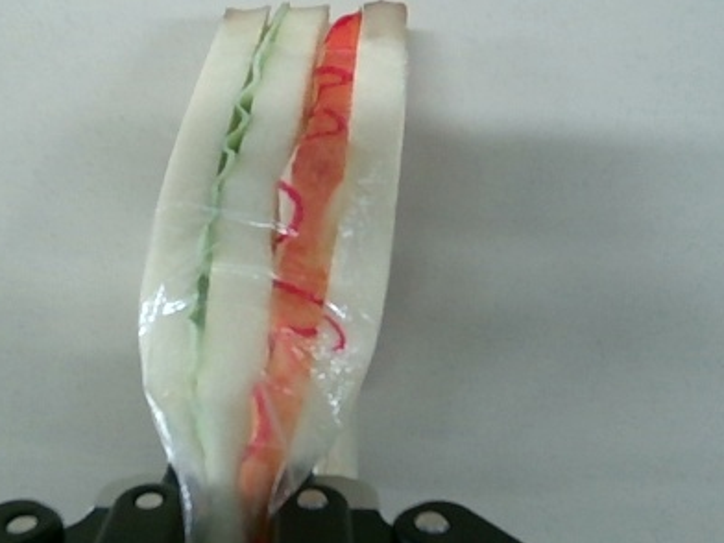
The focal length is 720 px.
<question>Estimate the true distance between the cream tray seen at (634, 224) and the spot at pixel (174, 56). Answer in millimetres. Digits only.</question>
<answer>148</answer>
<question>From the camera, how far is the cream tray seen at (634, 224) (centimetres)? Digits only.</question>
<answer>22.7</answer>
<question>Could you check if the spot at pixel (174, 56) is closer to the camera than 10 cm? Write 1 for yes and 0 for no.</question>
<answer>0</answer>
